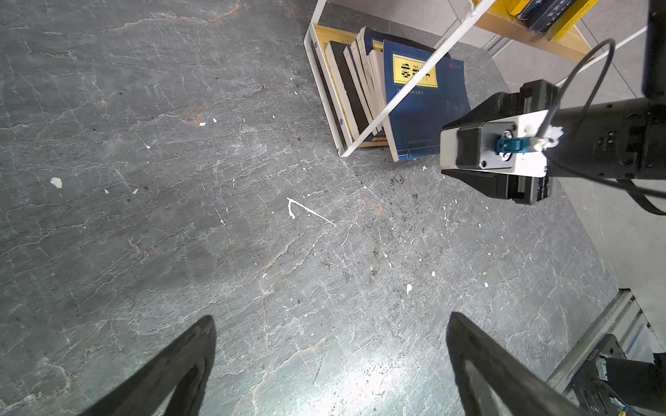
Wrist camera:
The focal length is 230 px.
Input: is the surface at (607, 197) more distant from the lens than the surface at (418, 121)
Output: Yes.
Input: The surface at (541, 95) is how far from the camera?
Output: 199 millimetres.
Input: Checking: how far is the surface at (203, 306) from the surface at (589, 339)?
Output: 662 millimetres.
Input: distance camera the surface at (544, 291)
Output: 434 millimetres.
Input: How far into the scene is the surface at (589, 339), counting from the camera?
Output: 439 millimetres.
